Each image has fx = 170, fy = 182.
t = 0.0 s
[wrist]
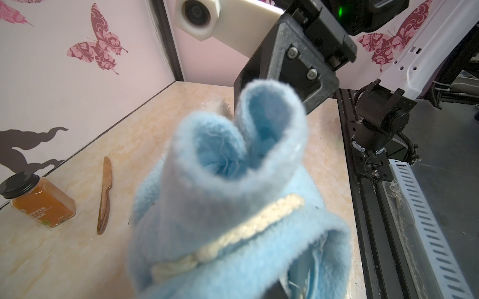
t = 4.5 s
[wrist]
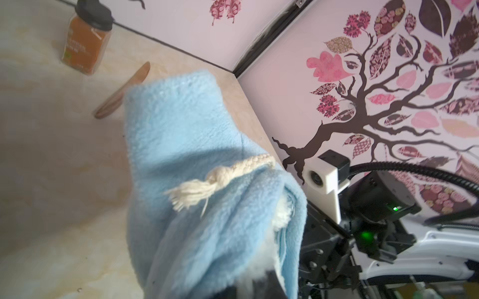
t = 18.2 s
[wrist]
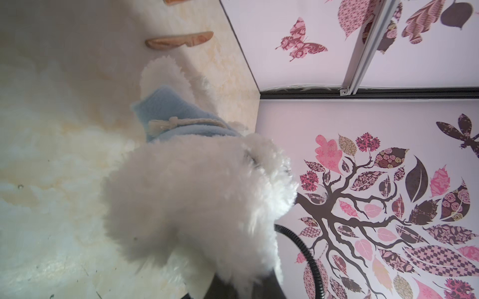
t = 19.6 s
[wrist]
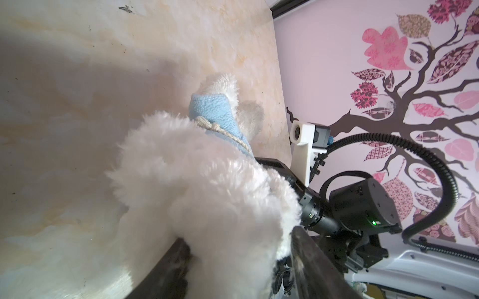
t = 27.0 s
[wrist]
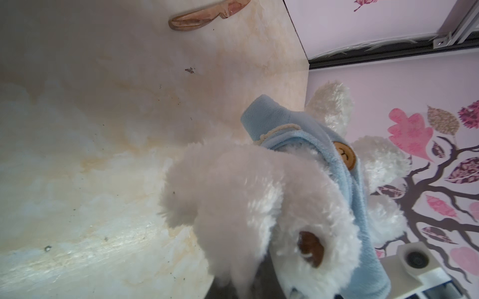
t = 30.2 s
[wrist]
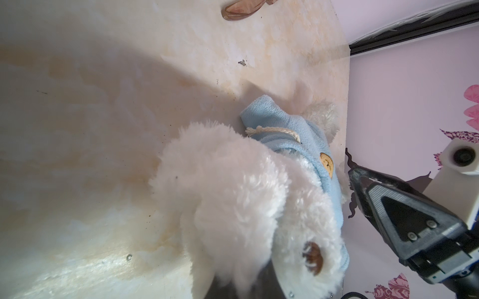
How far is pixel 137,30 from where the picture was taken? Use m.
0.123 meters.
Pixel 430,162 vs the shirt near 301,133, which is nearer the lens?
The shirt near 301,133.
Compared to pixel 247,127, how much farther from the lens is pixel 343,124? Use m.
0.385 meters.
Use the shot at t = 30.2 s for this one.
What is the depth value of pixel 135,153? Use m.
0.124 meters.
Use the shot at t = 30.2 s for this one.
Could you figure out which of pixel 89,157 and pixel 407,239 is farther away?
Pixel 407,239.
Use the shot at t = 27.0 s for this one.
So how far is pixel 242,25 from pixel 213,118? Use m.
0.175 meters.
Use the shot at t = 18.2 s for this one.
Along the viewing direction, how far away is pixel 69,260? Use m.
0.199 meters.
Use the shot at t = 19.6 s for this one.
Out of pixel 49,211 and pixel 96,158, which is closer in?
Pixel 49,211.
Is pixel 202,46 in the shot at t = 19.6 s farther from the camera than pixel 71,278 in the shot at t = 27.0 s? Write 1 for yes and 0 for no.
1
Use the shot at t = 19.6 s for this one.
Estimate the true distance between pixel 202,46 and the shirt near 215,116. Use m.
0.188 meters.
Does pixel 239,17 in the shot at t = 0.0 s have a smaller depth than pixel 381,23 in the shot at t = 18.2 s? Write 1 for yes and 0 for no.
1
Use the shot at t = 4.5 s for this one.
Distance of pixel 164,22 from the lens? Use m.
0.516 meters.
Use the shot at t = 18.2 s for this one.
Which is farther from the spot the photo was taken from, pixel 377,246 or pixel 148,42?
Pixel 377,246.
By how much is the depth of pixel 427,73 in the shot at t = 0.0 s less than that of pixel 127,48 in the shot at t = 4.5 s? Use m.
0.121 meters.
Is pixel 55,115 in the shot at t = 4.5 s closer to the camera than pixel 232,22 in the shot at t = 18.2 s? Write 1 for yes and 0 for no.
1
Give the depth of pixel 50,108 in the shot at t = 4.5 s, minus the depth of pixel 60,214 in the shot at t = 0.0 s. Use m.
-0.076 meters.
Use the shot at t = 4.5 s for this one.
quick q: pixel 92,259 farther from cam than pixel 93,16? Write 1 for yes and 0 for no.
0
